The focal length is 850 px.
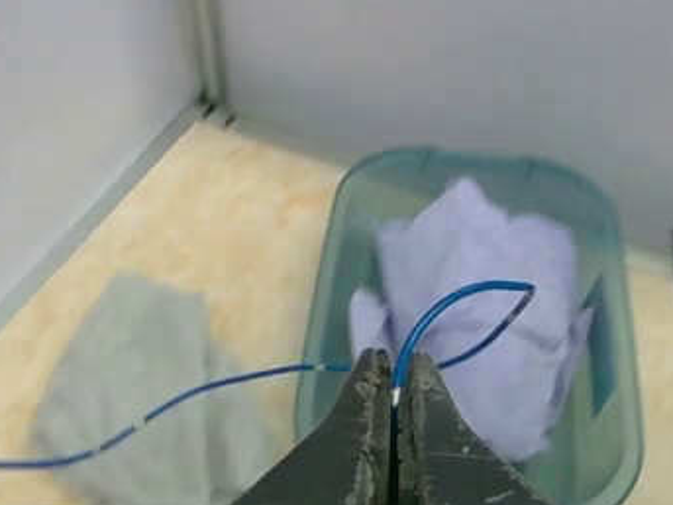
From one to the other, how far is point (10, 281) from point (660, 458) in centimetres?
59.4

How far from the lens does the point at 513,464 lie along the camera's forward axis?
25.94 inches

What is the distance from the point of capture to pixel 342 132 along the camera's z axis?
981 millimetres

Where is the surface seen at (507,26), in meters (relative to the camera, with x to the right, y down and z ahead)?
(0.162, -0.213, 0.793)

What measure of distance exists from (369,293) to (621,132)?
0.304 m

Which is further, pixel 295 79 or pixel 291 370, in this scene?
pixel 295 79

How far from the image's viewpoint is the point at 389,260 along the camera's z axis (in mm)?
737

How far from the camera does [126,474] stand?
63.3 cm

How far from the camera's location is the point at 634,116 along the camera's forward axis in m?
0.793

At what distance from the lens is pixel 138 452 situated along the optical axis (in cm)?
63.9

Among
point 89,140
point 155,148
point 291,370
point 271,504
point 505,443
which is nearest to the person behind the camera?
point 271,504

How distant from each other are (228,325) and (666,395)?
15.27 inches

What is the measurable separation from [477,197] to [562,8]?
18.9cm

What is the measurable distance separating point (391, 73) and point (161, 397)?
42.4cm

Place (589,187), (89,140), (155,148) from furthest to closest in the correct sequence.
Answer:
(155,148)
(89,140)
(589,187)

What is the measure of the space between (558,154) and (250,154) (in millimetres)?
325

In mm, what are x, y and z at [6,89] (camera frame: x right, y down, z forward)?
(-272, -135, 724)

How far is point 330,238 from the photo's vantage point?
72.5 centimetres

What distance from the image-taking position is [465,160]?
2.596ft

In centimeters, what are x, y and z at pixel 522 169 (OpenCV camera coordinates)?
(17.6, -7.7, 78.7)

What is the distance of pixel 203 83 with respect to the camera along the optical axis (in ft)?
3.263

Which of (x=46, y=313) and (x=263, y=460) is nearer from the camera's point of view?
(x=263, y=460)

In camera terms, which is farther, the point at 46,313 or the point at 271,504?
the point at 46,313
